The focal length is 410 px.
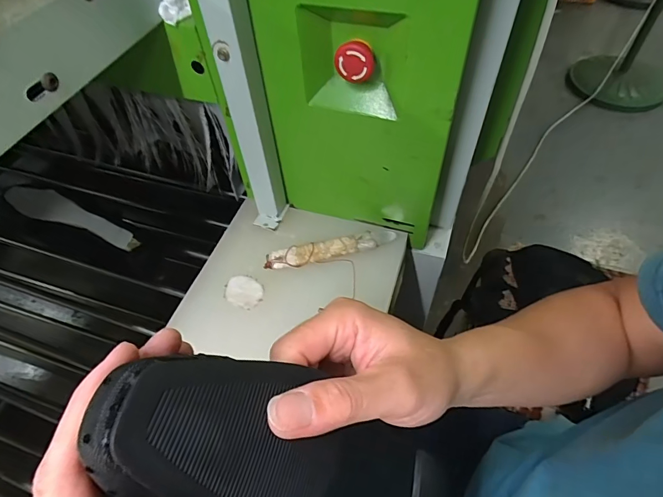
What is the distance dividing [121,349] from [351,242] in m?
0.358

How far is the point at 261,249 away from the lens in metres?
0.529

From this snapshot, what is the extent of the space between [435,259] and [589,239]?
110.9 cm

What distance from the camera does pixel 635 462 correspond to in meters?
0.231

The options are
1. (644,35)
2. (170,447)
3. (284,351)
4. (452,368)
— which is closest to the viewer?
(170,447)

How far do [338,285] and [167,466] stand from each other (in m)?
0.347

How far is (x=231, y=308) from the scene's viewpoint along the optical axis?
0.476 m

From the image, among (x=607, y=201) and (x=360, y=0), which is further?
(x=607, y=201)

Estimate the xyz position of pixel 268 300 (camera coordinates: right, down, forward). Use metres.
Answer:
(-0.075, 0.062, 0.483)

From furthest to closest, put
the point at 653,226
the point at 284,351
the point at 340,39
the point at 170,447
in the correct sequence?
1. the point at 653,226
2. the point at 340,39
3. the point at 284,351
4. the point at 170,447

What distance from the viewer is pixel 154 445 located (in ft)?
0.494

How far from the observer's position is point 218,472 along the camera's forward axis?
0.166m

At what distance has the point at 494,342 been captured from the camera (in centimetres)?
29.4

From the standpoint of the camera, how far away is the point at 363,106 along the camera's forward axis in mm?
413

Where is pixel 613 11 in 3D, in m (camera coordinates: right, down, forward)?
(1.447, -1.212, 2.084)

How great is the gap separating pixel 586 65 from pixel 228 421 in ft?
7.564

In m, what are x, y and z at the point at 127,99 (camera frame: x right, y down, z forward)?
(-0.269, -0.197, 0.536)

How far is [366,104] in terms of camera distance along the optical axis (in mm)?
412

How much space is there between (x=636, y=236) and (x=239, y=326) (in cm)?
147.9

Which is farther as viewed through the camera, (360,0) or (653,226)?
(653,226)

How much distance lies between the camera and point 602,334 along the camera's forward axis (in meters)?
0.336

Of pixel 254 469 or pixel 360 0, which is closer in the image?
pixel 254 469

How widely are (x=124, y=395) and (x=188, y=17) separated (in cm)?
37.5
